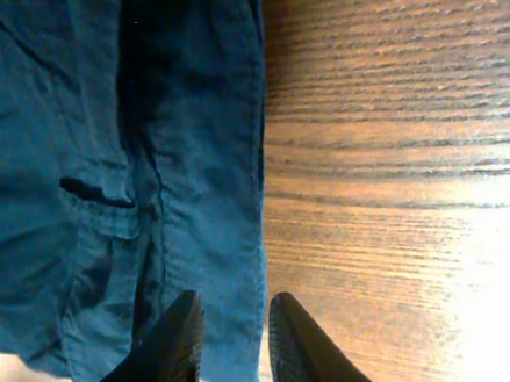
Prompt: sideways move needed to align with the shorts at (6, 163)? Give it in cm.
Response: 9.7 centimeters left

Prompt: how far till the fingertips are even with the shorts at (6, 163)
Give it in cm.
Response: about 7.3 centimeters

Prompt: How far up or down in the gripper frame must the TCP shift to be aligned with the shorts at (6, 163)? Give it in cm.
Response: 0.9 centimeters up

